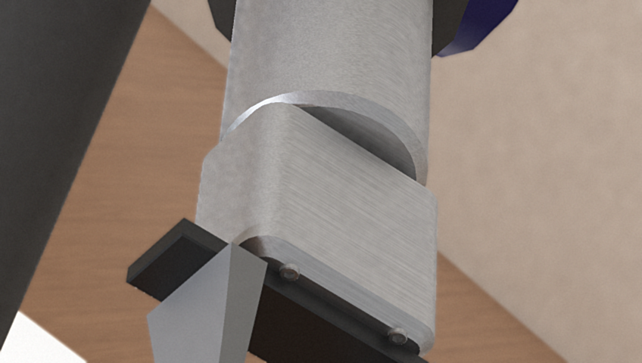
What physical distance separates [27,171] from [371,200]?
1.087ft

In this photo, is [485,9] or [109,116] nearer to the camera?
[485,9]

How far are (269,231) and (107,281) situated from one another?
3.356 metres

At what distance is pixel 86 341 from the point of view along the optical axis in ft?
11.799

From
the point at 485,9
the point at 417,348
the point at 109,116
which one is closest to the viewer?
the point at 417,348

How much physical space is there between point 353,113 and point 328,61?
0.055 ft

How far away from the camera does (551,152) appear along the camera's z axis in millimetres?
4762

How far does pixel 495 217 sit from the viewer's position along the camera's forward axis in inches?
191.11

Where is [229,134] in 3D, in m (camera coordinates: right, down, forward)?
(-0.024, -0.012, 0.596)

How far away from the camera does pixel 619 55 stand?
4.662 metres

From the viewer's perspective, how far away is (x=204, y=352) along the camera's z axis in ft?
1.743

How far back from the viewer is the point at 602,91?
468.1cm

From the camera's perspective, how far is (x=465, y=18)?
2.312 ft

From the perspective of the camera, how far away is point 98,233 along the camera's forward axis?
13.457 feet

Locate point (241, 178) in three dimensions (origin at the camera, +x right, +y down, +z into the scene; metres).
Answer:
(-0.020, -0.001, 0.575)

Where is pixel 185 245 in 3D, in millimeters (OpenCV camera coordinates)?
(-32, 15, 543)

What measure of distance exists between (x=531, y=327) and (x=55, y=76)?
388.7cm

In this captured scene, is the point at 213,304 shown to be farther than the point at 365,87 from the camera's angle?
No

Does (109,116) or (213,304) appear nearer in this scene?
(213,304)

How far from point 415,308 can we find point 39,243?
0.371 metres

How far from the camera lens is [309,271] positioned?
557mm

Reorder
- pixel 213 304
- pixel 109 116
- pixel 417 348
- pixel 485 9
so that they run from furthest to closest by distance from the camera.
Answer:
1. pixel 109 116
2. pixel 485 9
3. pixel 417 348
4. pixel 213 304

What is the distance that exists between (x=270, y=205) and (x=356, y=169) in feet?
0.122
